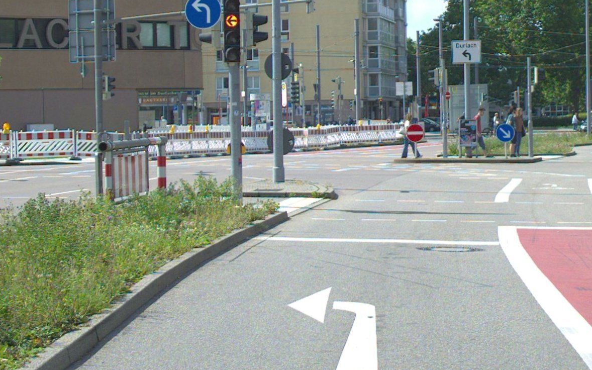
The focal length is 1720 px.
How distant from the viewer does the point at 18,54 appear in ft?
249

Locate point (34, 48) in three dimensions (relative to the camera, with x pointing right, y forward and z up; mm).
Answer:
(-11572, 76461, 6015)

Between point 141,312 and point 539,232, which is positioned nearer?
point 141,312

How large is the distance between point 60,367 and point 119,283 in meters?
3.49

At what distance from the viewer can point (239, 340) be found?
38.1 ft

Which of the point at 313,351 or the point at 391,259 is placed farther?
the point at 391,259

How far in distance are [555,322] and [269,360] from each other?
9.55 feet

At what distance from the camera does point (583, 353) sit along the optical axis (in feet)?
36.4

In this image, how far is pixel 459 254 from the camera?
61.7 ft

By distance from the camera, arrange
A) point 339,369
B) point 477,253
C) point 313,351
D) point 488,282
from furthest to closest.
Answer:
point 477,253
point 488,282
point 313,351
point 339,369

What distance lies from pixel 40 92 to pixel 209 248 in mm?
60494

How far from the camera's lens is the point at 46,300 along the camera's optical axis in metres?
11.5

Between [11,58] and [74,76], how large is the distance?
33.6 feet

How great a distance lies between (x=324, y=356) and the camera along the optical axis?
35.4 ft

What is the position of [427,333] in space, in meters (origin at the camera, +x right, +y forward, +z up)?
(0.92, 12.04, -1.03)

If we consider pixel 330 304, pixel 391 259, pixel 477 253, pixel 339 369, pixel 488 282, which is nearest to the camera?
pixel 339 369

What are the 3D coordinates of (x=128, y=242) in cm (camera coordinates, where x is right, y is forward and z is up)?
(-155, 1600, -52)

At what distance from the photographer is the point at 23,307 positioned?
10873 millimetres

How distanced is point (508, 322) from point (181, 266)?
12.5 ft

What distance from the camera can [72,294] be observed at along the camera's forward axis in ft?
38.3

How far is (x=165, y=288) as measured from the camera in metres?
13.8

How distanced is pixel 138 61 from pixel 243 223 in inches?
2349

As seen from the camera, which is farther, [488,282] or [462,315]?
[488,282]
